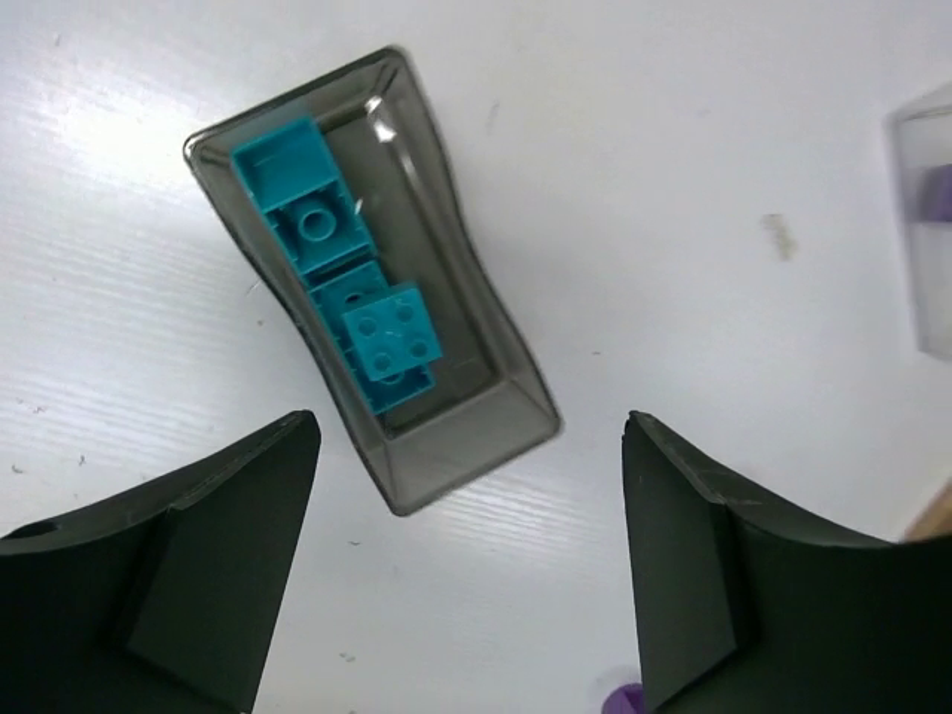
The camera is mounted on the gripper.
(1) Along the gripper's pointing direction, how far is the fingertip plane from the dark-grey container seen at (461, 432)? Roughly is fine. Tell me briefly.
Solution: Around 3 inches to go.
